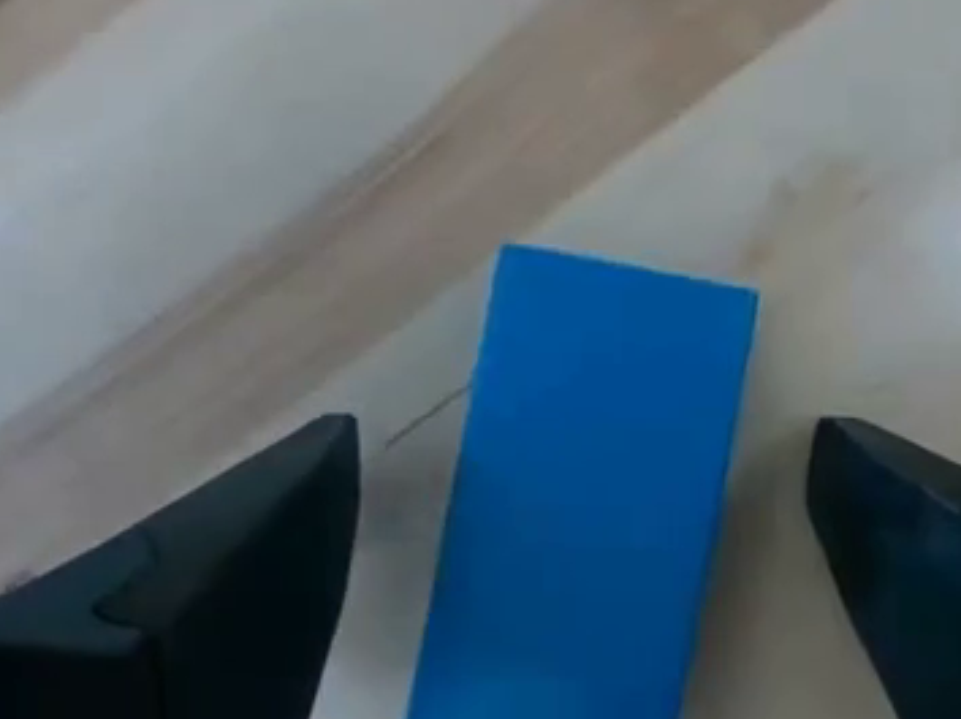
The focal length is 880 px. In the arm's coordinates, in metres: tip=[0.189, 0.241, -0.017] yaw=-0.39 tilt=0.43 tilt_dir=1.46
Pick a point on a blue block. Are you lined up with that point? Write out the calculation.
Blue block: at (585, 516)
Going straight down, the gripper lands at: (603, 459)
Offset right in the picture ≈ -0.001 m
Offset up in the picture ≈ -0.004 m
Picture right, in the arm's axes = (cos(yaw), sin(yaw)) = (cos(-0.39), sin(-0.39)) = (0.925, -0.380)
Picture up, in the arm's axes = (-sin(yaw), cos(yaw)) = (0.380, 0.925)
Move = offset right * picture right + offset up * picture up = -0.001 * (0.925, -0.380) + (-0.004) * (0.380, 0.925) = (-0.002, -0.003) m
New position = tip + move = (0.189, 0.241) + (-0.002, -0.003) = (0.187, 0.238) m
Distance to move = sqrt((-0.002)^2 + (-0.003)^2) = 0.004 m
Lined up (within 0.02 m)? 0.004 < 0.02, so yes
